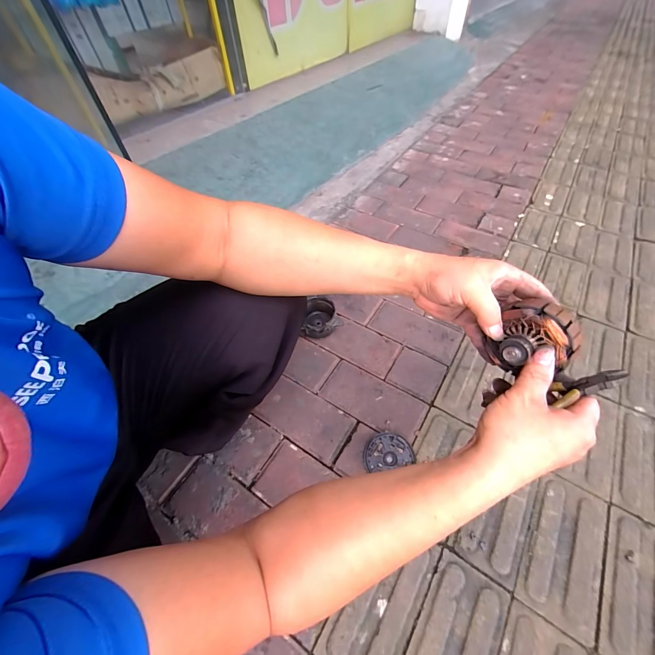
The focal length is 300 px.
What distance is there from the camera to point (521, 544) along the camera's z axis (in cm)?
53.2

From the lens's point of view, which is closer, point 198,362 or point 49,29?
point 198,362

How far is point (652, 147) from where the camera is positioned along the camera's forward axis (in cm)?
153.4

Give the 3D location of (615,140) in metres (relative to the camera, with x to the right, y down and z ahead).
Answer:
(1.523, -0.987, 1.607)

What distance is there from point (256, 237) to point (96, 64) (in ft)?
4.651

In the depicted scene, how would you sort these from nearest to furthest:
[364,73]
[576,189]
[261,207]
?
1. [261,207]
2. [576,189]
3. [364,73]

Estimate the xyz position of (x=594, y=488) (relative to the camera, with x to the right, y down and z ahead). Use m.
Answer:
(0.512, 0.309, 0.584)

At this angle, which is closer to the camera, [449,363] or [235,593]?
[235,593]

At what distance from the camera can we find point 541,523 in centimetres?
54.6

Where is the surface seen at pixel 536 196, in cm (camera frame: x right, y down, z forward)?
(84.7, -53.2, 123.3)

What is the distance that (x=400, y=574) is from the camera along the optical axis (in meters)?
0.512

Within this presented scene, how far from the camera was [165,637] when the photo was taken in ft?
0.595

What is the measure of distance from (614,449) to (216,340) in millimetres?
807

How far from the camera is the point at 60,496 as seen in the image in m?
0.219

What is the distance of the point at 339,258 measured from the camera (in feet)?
1.069

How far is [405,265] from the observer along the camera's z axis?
0.325m

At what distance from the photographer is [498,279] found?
30.6cm

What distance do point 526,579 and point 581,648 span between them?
0.095 m

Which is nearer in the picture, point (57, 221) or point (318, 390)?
point (57, 221)

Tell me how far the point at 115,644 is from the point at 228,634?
82 millimetres

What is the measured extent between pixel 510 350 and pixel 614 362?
731mm

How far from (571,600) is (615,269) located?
0.937 metres

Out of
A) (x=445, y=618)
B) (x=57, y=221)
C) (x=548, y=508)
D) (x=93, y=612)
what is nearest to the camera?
(x=93, y=612)
